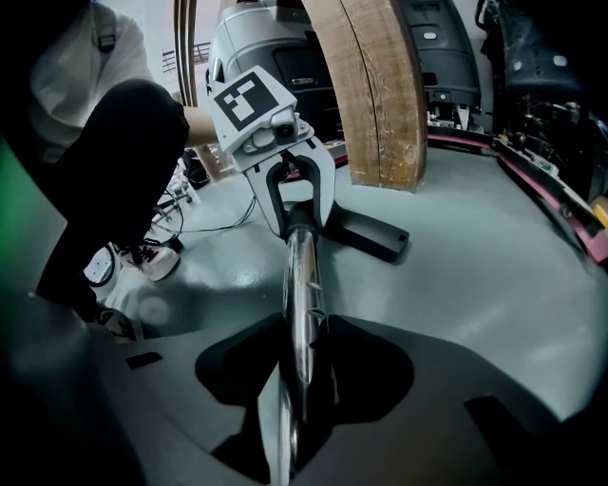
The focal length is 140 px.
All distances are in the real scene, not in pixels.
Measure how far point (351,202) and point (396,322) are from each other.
~23.0 centimeters.
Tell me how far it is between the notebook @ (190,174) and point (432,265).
Notebook not visible.
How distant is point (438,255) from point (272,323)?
~20.3 centimeters.
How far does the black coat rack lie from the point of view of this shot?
Not in frame.
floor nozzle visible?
Yes.
